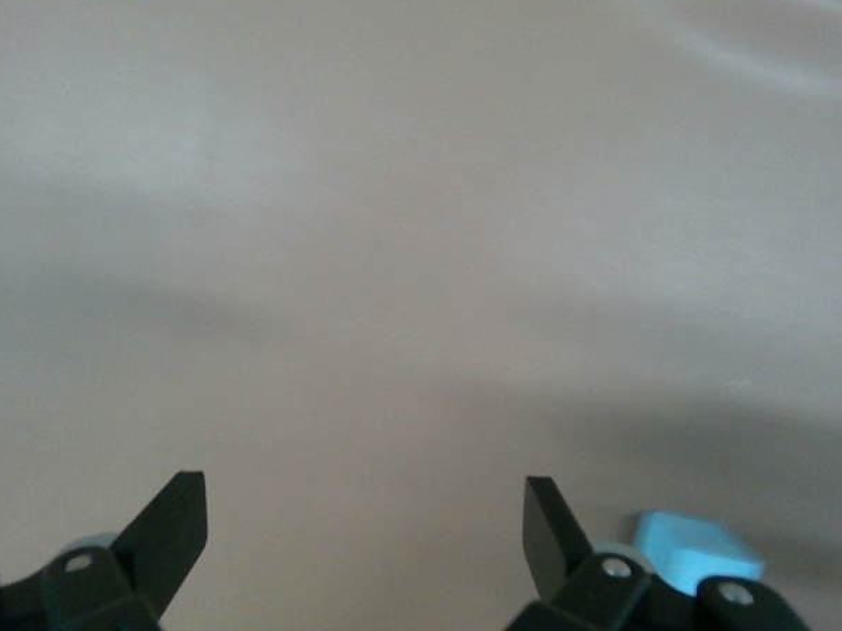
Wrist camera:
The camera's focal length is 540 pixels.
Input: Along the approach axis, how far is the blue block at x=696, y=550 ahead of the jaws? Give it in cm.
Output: 22.7 centimetres.
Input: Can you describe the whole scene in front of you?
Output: A smooth, greyish-beige surface fills most of the view, with soft shadows and faint reflections across it. My two black gripper fingers come in from the bottom edge, spread apart with nothing between them. A small light blue block sits at the lower right, partly covered by the right finger.
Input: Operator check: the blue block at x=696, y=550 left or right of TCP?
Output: Right for the blue block at x=696, y=550.
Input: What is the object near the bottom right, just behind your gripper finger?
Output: A light blue block
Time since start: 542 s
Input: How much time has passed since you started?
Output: 542 seconds
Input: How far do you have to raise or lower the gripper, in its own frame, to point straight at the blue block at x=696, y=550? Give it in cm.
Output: Around 14.5 centimetres down, I think.
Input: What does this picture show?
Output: Two black gripper fingers reach over a plain pale surface, with a light blue block partly hidden behind the right one.
